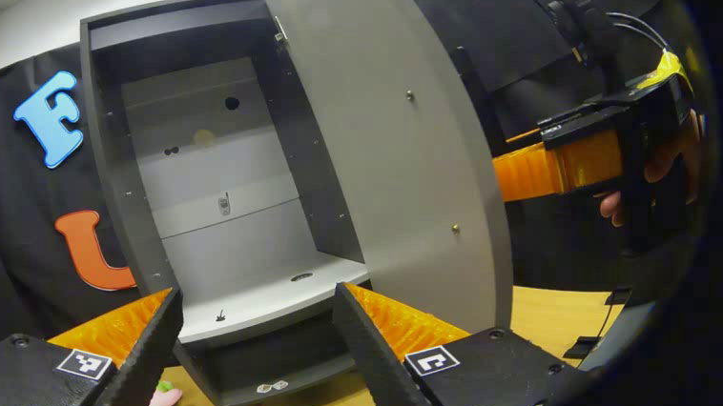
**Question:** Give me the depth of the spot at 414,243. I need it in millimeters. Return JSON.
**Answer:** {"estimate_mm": 375}

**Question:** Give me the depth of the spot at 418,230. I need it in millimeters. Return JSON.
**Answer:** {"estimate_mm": 362}

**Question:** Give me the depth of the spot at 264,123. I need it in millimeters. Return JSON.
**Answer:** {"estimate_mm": 657}

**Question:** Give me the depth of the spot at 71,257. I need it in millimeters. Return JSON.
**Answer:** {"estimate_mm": 534}

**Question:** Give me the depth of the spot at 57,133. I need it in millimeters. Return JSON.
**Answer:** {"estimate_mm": 520}

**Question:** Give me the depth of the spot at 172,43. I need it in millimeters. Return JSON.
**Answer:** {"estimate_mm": 399}

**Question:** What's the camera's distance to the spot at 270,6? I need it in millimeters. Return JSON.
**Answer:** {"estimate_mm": 431}

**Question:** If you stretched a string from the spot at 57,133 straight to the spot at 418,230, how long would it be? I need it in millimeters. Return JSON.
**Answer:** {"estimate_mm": 954}

